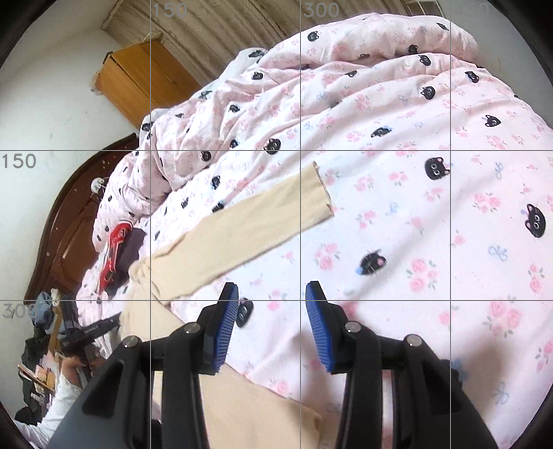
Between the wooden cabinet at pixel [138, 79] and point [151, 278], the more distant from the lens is the wooden cabinet at pixel [138, 79].
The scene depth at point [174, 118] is 53.7 centimeters.
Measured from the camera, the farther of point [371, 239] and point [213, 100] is point [213, 100].
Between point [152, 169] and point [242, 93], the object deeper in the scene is point [152, 169].
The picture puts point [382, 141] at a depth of 22.8 centimeters.
